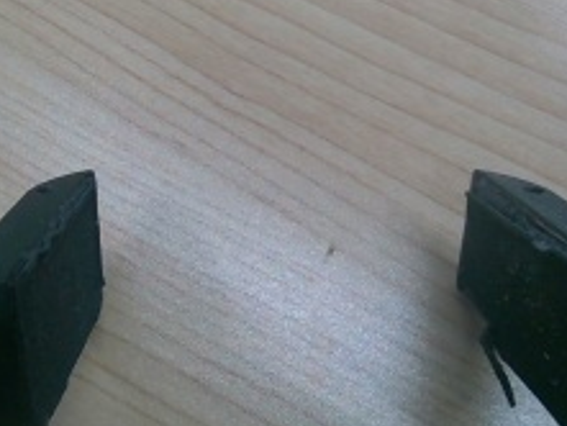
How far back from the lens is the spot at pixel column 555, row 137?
The spot at pixel column 555, row 137 has a depth from the camera of 0.129m.

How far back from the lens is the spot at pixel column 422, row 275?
The spot at pixel column 422, row 275 has a depth from the camera of 0.112m.

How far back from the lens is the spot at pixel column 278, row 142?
The spot at pixel column 278, row 142 has a depth from the camera of 0.123m.

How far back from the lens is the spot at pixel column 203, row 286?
The spot at pixel column 203, row 286 has a depth from the camera of 0.108m.

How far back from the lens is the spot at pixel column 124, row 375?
The spot at pixel column 124, row 375 has a depth from the camera of 0.100m.

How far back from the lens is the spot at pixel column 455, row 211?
The spot at pixel column 455, row 211 has a depth from the camera of 0.119m.

